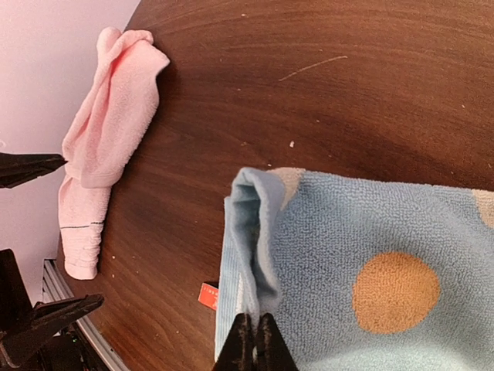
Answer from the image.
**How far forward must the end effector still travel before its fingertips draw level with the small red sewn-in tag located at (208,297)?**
I'd say 8 centimeters.

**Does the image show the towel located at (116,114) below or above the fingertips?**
In the image, the towel located at (116,114) is above the fingertips.

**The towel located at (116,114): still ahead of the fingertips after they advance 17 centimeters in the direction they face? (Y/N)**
Y

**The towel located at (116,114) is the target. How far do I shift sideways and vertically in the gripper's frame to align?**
Move 16 centimeters left and 5 centimeters up.

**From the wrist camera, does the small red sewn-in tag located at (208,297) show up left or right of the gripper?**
left

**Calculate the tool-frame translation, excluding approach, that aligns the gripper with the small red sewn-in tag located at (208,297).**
You'd move 3 centimeters left and 7 centimeters down.

